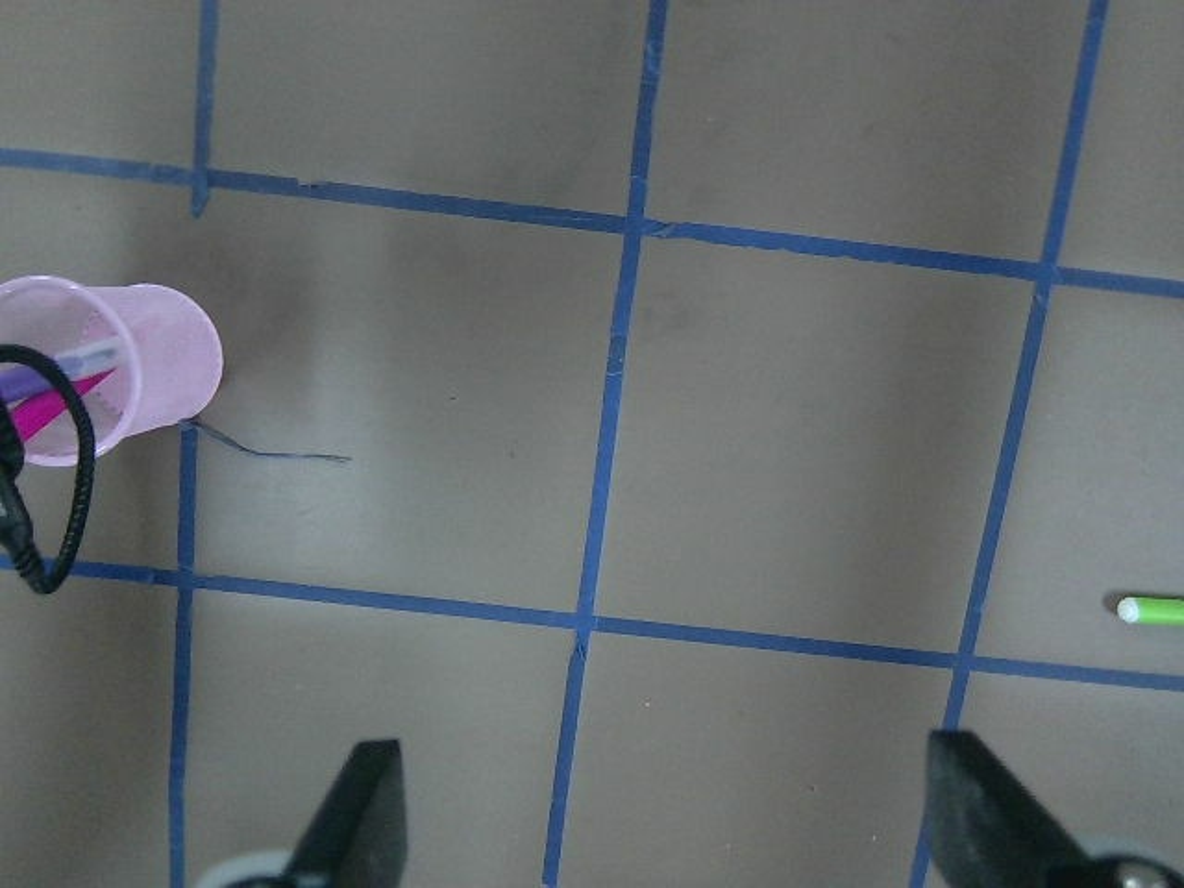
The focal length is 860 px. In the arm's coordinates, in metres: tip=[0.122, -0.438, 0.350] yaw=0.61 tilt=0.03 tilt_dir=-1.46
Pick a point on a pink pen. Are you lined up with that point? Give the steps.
Pink pen: pixel (43, 407)
Where the gripper would land: (626, 470)
Offset right in the picture ≈ -0.285 m
Offset up in the picture ≈ 0.050 m
Picture right, in the arm's axes = (cos(yaw), sin(yaw)) = (cos(0.61), sin(0.61)) = (0.820, 0.573)
Picture up, in the arm's axes = (-sin(yaw), cos(yaw)) = (-0.573, 0.820)
Move = offset right × picture right + offset up × picture up = -0.285 × (0.820, 0.573) + 0.050 × (-0.573, 0.820) = (-0.262, -0.122) m
New position = tip + move = (0.122, -0.438) + (-0.262, -0.122) = (-0.140, -0.560) m
Distance to move = √((-0.262)² + (-0.122)²) = 0.289 m
Lined up (within 0.02 m)? 0.289 ≥ 0.02, so no
